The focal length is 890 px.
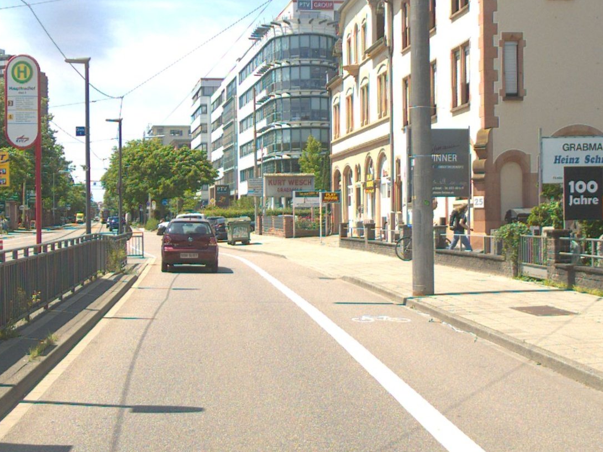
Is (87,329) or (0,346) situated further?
(87,329)

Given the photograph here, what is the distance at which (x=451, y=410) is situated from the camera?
7465 millimetres

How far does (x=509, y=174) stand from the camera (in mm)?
31140

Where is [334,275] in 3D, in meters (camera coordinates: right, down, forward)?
(0.89, 1.30, 24.73)

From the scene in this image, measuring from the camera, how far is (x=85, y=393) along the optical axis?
25.3ft

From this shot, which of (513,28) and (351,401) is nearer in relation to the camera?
(351,401)

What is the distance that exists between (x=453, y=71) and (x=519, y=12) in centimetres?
382

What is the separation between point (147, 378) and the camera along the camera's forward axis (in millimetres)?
8403

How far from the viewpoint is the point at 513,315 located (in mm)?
13322

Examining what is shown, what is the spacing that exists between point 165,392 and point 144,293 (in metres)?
10.3

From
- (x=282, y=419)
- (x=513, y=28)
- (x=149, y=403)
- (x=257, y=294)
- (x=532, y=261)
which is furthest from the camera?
(x=513, y=28)

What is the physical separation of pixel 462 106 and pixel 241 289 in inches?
634

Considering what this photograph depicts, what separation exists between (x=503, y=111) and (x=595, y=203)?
1345 centimetres

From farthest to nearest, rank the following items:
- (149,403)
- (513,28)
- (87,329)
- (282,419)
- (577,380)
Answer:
1. (513,28)
2. (87,329)
3. (577,380)
4. (149,403)
5. (282,419)

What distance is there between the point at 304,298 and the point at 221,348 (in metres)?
6.85

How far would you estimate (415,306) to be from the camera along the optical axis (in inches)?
623

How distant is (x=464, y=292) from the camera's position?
17.0 meters

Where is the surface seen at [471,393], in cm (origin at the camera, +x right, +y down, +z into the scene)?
(151, 142, 812)

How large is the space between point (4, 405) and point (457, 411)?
365 centimetres

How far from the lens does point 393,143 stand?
140 feet

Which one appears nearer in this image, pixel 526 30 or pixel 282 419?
pixel 282 419

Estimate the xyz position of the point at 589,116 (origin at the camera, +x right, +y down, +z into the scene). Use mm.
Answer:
(9785, -3569, 31282)

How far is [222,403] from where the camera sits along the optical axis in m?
7.43
